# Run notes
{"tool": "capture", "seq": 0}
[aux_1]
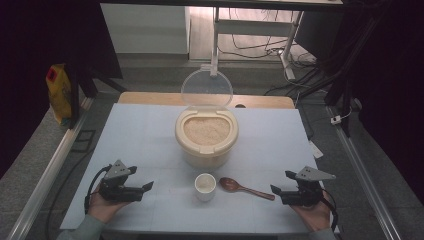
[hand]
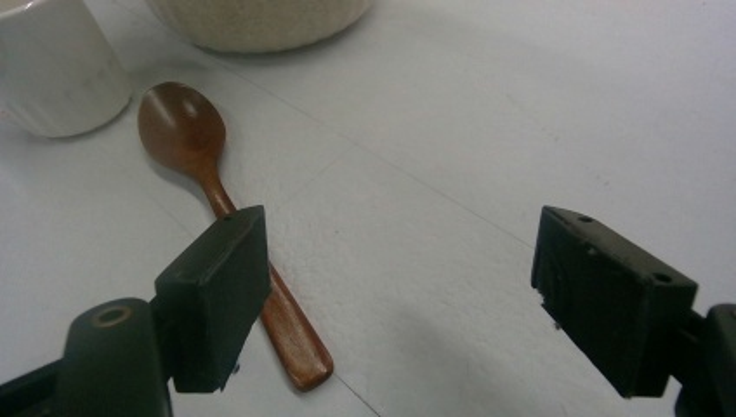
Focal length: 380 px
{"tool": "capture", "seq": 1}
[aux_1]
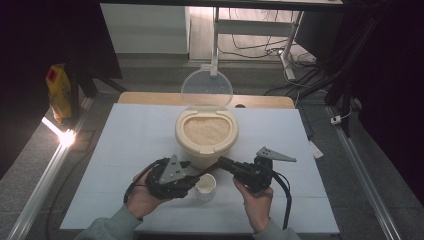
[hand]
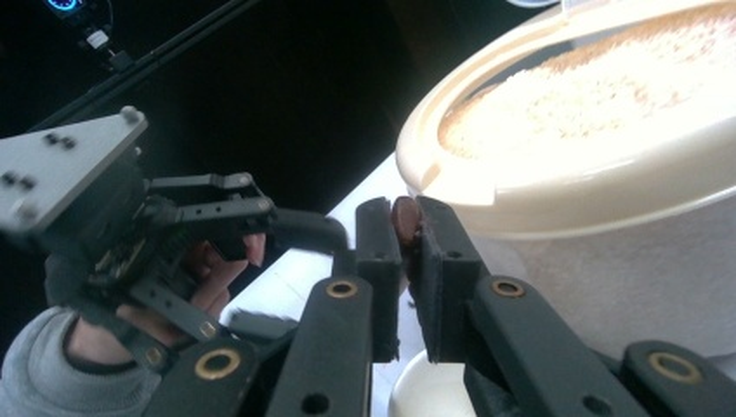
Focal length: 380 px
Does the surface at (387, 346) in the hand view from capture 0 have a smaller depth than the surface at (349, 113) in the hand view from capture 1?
Yes.
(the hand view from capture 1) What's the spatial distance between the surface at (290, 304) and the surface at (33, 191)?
Approx. 0.32 metres.
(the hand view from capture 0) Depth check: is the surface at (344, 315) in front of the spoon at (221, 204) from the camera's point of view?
Yes.
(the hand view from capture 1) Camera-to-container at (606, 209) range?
Approx. 0.12 metres.
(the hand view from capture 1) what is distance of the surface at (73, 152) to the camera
Approx. 0.16 metres.
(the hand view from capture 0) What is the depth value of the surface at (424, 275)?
Approx. 0.16 metres.
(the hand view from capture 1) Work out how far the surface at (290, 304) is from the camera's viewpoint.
Approx. 0.44 metres.
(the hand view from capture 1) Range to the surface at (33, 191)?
Approx. 0.15 metres.
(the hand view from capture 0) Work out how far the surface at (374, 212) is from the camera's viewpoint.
Approx. 0.18 metres.
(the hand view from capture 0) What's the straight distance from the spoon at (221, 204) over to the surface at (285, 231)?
Approx. 0.03 metres.
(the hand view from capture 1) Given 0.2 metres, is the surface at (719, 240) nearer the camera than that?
Yes.
